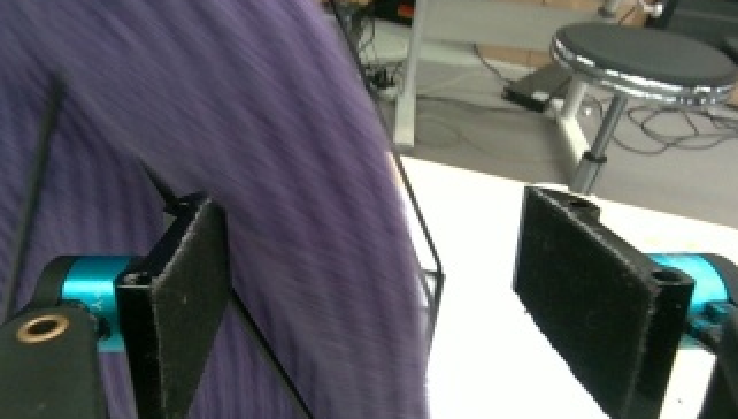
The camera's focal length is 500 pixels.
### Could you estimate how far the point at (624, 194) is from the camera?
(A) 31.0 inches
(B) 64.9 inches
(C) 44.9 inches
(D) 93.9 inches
B

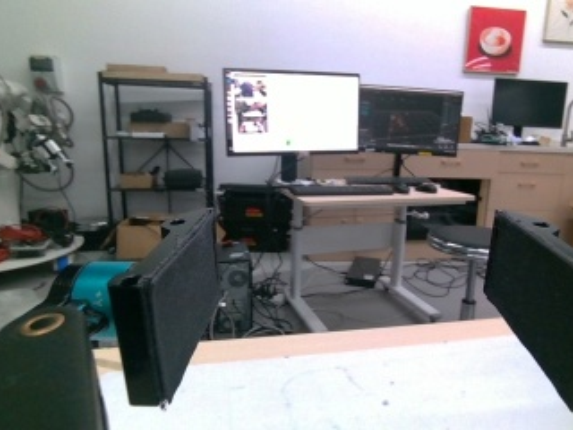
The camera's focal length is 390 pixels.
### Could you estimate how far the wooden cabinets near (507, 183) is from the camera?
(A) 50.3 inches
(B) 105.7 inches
B

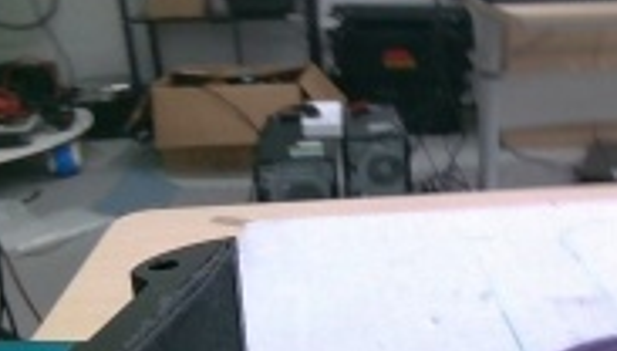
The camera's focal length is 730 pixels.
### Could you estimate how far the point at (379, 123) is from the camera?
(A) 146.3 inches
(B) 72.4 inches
B

